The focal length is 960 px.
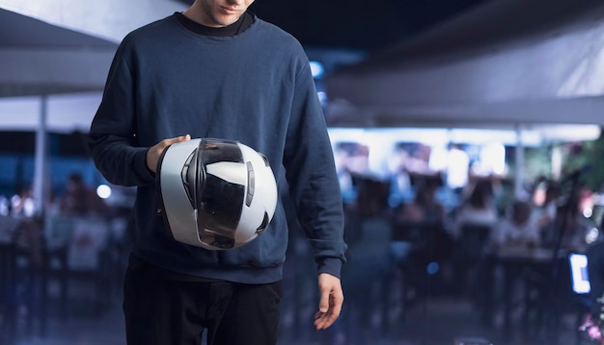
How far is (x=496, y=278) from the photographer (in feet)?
29.3

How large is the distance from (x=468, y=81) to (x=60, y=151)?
21.5ft

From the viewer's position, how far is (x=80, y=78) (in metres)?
6.32

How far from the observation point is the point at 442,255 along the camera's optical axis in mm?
9406

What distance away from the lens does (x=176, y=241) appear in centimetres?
188

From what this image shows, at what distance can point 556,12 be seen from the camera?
520 cm

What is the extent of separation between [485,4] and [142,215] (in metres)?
5.28

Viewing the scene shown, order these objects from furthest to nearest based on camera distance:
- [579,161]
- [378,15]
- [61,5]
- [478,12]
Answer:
[378,15] → [579,161] → [478,12] → [61,5]

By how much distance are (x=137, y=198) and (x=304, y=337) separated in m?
4.92

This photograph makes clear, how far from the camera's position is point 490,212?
10.5 meters

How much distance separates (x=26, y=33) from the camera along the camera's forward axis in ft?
15.8

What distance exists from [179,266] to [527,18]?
4.30 m

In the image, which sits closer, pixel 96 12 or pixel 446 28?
pixel 96 12

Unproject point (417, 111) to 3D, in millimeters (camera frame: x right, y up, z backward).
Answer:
(1029, 543, -8570)

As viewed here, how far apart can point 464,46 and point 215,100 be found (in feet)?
15.1

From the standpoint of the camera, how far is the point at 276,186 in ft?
6.22

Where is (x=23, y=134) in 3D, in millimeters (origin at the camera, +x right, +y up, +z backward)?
(-3069, 415, -10586)

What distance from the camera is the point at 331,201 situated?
2025 millimetres

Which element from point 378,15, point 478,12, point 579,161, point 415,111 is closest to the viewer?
point 478,12

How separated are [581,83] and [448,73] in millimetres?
1817

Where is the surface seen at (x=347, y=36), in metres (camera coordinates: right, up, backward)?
(1.36, 4.04, -28.53)

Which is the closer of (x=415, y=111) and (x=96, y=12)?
(x=96, y=12)

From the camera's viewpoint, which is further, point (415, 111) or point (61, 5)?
point (415, 111)
